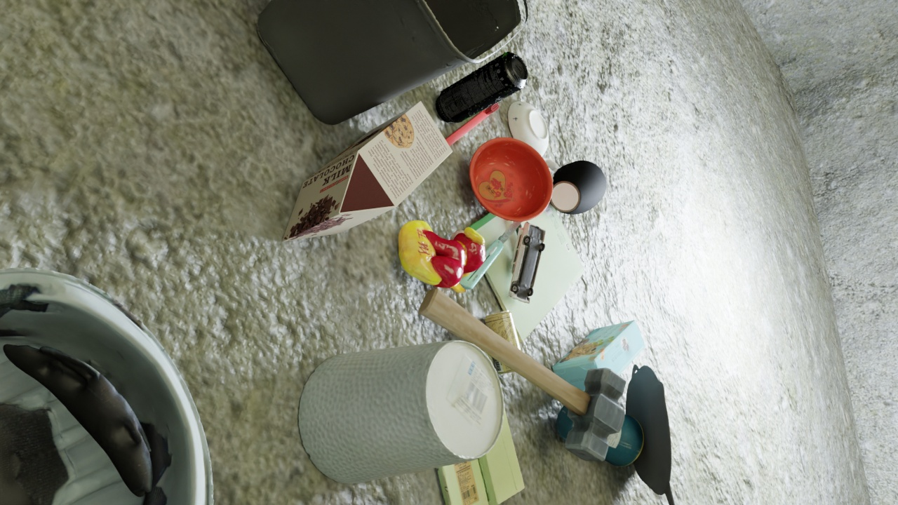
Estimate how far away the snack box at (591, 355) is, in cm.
100.2
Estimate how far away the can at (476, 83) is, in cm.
89.1
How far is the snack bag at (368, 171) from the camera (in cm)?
70.8
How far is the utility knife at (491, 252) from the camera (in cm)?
89.9
